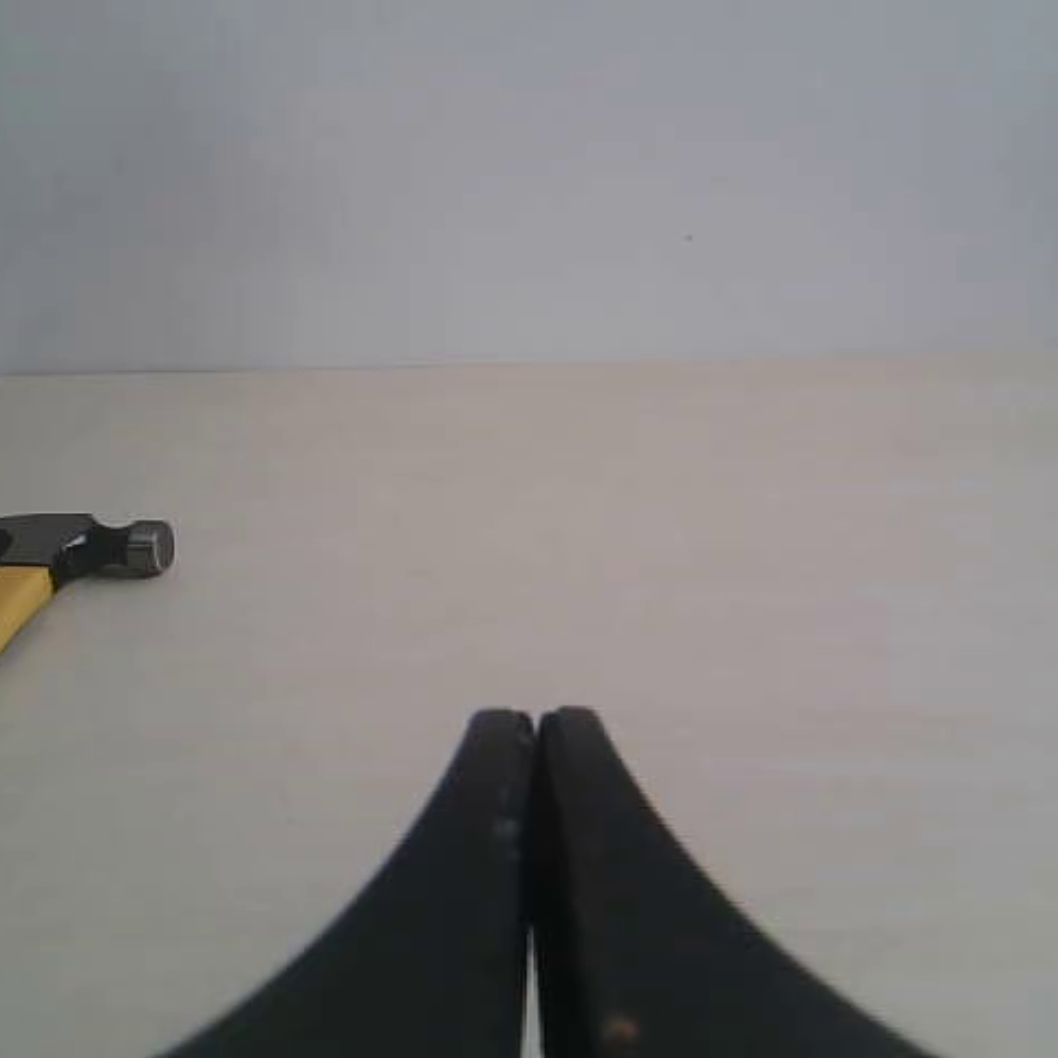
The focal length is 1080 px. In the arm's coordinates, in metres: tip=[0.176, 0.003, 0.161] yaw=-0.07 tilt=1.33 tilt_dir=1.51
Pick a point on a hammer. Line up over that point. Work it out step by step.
Hammer: at (20, 556)
Where the gripper would land: below the picture
Error right in the picture ~ -0.222 m
Error up in the picture ~ 0.296 m
Picture right, in the arm's axes = (cos(yaw), sin(yaw)) = (cos(-0.07), sin(-0.07)) = (0.998, -0.070)
Picture up, in the arm's axes = (-sin(yaw), cos(yaw)) = (0.070, 0.998)
Move = error right * picture right + error up * picture up = -0.222 * (0.998, -0.070) + 0.296 * (0.070, 0.998) = (-0.201, 0.311) m
Target = tip + move = (0.176, 0.003) + (-0.201, 0.311) = (-0.025, 0.314) m
Distance to move = sqrt((-0.201)**2 + 0.311**2) = 0.370 m
Lined up before the move (within 0.02 m)? 0.370 >= 0.02, so no
